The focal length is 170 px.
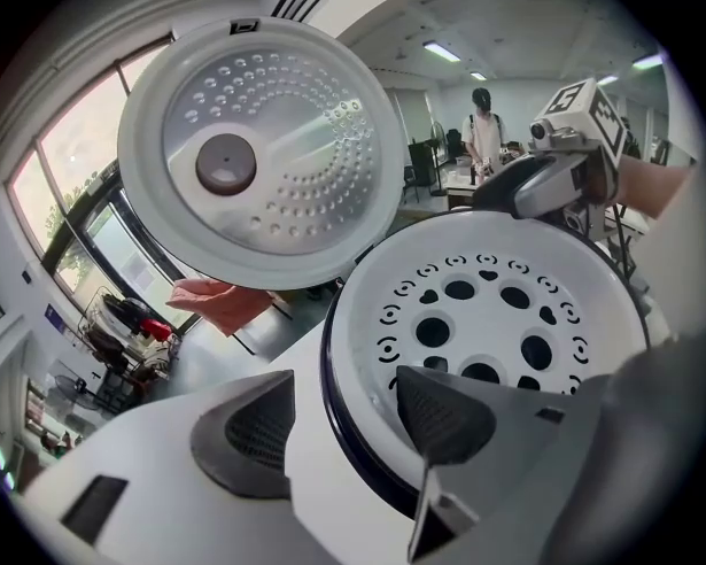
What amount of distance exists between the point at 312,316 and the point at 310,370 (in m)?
1.233

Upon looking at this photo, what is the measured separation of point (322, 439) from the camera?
0.244 metres

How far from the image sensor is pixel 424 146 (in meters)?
3.078

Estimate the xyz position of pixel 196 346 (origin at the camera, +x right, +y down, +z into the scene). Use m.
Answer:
(-2.120, 0.864, 1.784)

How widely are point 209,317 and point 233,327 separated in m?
0.212

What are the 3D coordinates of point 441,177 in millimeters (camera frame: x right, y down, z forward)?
(2148, -2546, 3624)

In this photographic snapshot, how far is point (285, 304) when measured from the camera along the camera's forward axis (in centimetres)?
178.5

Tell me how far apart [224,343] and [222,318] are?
31.17 inches

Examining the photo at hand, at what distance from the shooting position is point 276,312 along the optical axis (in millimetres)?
1740

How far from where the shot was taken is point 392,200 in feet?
0.622

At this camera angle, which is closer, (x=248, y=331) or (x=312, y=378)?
(x=312, y=378)

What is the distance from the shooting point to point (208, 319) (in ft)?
3.713

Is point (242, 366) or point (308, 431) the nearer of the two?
point (308, 431)

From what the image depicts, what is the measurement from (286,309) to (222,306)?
694 millimetres

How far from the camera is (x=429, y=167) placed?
3.310m

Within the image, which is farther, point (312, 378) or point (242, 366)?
point (242, 366)

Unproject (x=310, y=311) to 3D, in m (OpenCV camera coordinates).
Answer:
(-0.400, 0.276, 1.593)

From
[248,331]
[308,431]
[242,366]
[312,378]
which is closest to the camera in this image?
[308,431]

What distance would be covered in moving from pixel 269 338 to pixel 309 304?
50.6 cm

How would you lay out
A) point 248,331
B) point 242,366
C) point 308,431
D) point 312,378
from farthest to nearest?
point 248,331 > point 242,366 > point 312,378 > point 308,431

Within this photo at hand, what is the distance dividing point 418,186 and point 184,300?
463.3 cm

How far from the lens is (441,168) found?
3848mm

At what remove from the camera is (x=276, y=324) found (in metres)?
1.617
